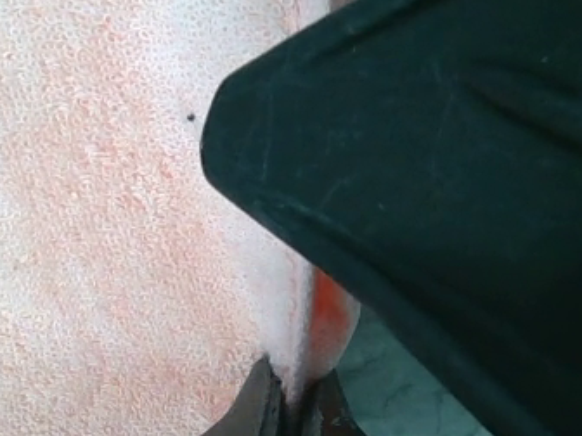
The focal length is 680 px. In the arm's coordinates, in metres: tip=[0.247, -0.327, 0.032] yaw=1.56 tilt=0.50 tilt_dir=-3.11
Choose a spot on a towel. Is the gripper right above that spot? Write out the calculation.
Towel: at (23, 289)
Where the gripper would land: (306, 358)
Gap right in the image ≈ -0.067 m
Gap up in the image ≈ 0.013 m
Image right, in the arm's axes = (cos(yaw), sin(yaw)) = (cos(1.56), sin(1.56)) = (0.011, 1.000)
Image up, in the arm's axes = (-sin(yaw), cos(yaw)) = (-1.000, 0.011)
Move = gap right × image right + gap up × image up = -0.067 × (0.011, 1.000) + 0.013 × (-1.000, 0.011) = (-0.014, -0.067) m
Goal = tip + move = (0.247, -0.327) + (-0.014, -0.067) = (0.233, -0.394) m
Distance to move = √((-0.014)² + (-0.067)²) = 0.068 m
Lined up (within 0.02 m)? 0.068 ≥ 0.02, so no
